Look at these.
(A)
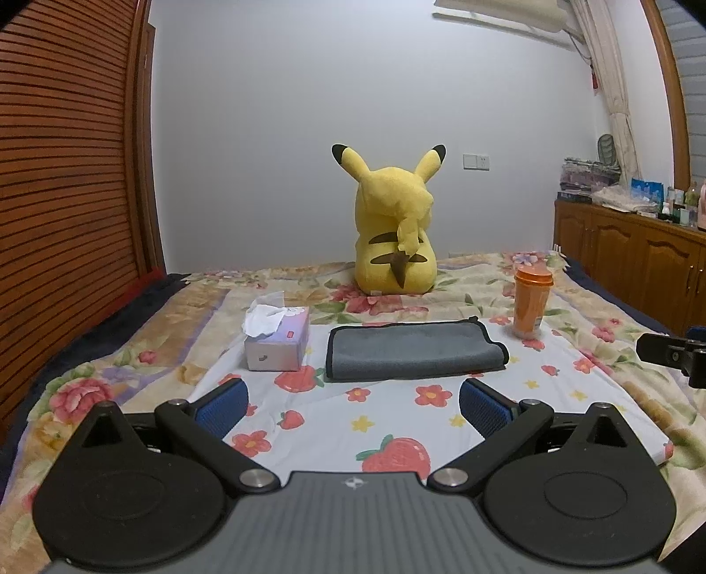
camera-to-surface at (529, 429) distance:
0.076 metres.
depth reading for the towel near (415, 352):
0.548 metres.
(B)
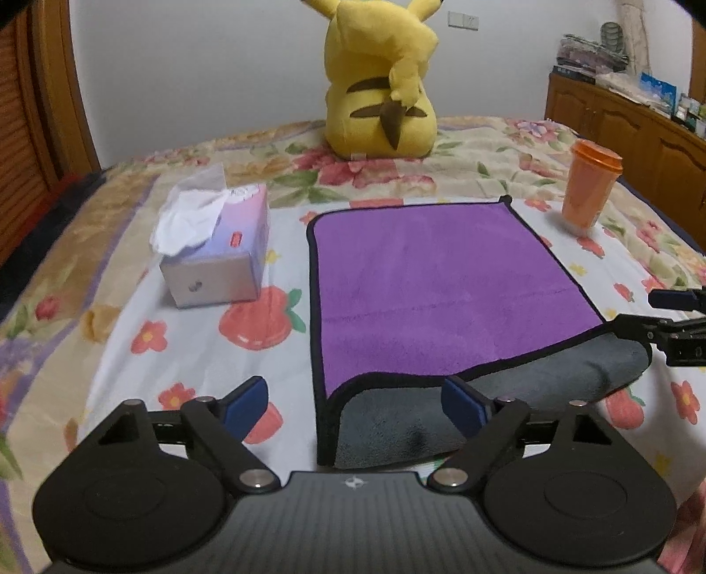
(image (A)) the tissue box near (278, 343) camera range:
0.512 metres.
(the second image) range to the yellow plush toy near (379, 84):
0.520 metres.
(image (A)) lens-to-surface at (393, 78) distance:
1.548 metres.
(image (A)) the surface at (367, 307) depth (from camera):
0.820 metres.
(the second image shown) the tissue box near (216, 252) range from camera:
0.266 metres.
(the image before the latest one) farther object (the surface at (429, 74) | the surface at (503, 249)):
The surface at (503, 249).
